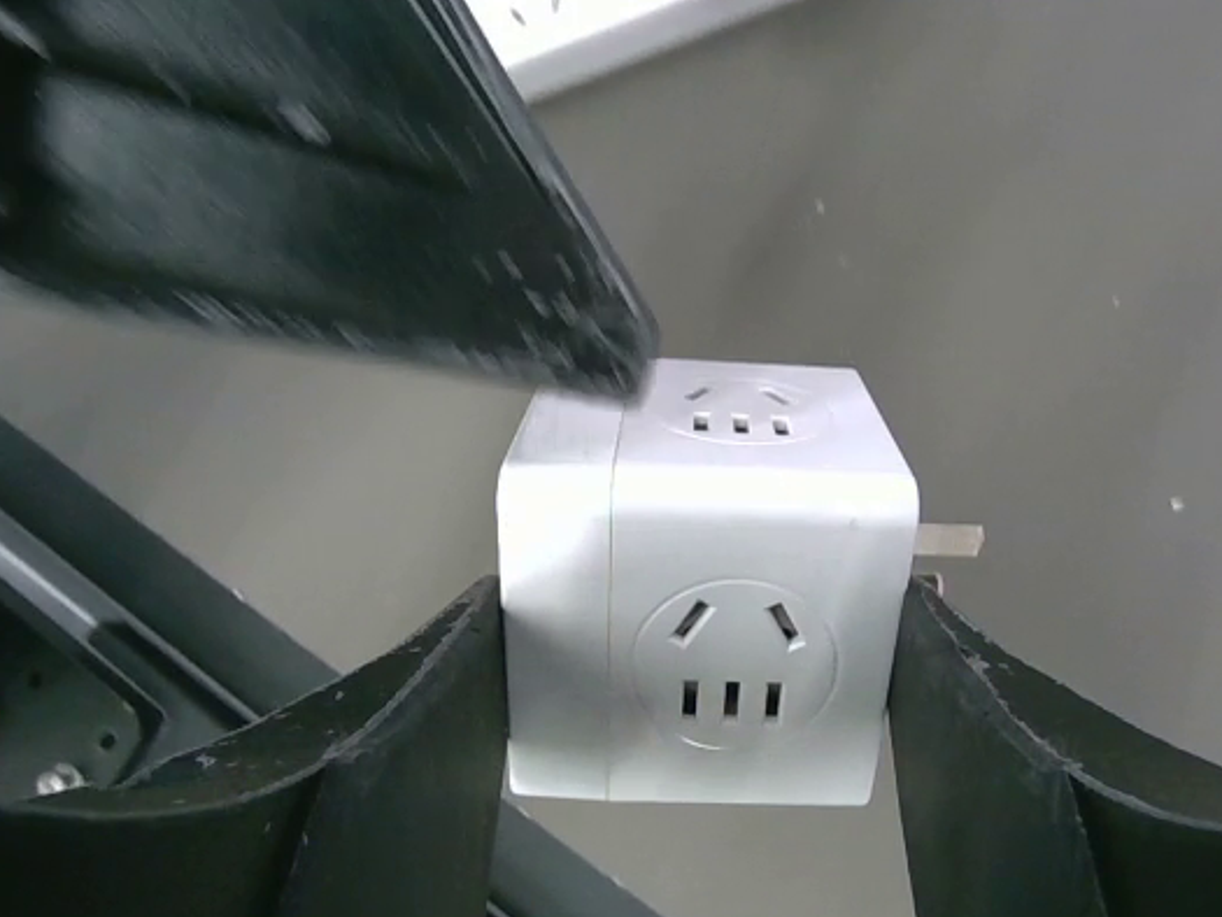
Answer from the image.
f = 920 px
How about the white cube socket at column 708, row 538, does it exceed 1 inch across? Answer yes or no. yes
Report the depth value at the white cube socket at column 708, row 538. (Unit: inches) Digits only. 4.9
